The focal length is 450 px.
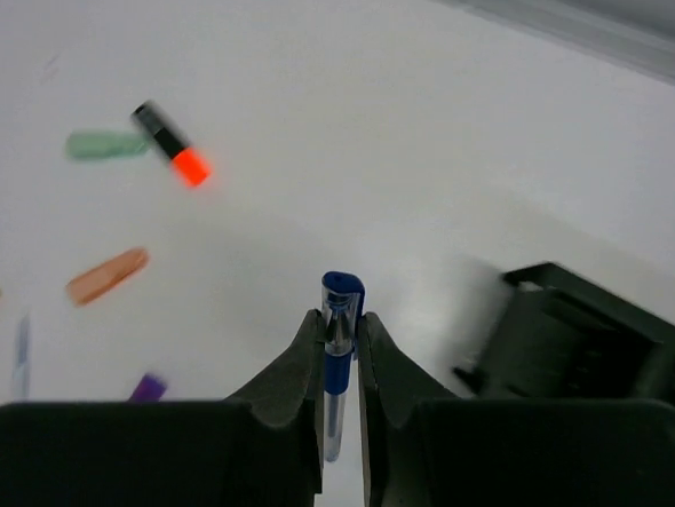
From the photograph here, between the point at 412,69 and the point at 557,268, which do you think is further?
the point at 412,69

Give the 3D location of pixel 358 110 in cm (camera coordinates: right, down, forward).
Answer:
(2.2, -14.7, 46.4)

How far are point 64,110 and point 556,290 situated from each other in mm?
519

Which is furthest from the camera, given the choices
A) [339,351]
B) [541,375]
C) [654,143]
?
[654,143]

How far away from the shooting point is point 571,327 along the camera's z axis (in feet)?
1.283

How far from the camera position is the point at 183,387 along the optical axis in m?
0.447

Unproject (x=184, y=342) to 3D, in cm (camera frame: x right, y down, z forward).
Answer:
(-15.2, 8.9, 45.2)

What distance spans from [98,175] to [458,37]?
40.5cm

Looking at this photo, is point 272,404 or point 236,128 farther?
point 236,128

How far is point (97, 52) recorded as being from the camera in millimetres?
500

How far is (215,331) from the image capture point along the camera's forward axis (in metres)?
0.450

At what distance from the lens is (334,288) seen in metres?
0.131

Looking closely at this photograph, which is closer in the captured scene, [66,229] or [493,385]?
[493,385]

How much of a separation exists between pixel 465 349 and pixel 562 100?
26.9cm

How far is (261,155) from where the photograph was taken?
468 mm

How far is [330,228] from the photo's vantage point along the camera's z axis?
0.452 meters

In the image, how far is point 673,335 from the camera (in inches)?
11.43

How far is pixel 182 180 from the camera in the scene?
0.472 metres

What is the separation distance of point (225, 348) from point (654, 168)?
45.8 cm

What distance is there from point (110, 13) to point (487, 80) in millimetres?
419

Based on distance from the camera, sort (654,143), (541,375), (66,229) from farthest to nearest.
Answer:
(66,229) > (654,143) > (541,375)

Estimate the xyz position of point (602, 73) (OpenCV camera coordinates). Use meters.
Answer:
(0.269, -0.182, 0.445)

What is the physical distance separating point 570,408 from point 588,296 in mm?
307
